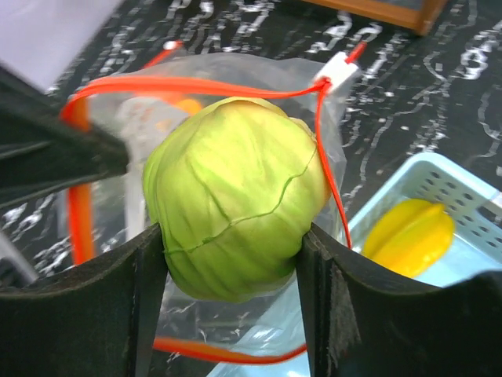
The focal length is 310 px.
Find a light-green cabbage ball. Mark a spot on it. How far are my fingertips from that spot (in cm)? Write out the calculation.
Where the fingertips would meet: at (234, 226), depth ~ 14.9 cm
Light-green cabbage ball: at (236, 188), depth ~ 11.3 cm
Forward = object depth - fingertip depth = 11.3 - 14.9 = -3.6 cm
Right of the fingertips ~ 0.3 cm
Down from the fingertips ~ -1.8 cm
Straight-line distance = sqrt(forward**2 + right**2 + down**2) = sqrt((-3.6)**2 + 0.3**2 + (-1.8)**2) = 4.0 cm
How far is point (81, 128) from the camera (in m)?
0.14
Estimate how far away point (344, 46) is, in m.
0.41
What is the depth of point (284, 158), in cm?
11.9
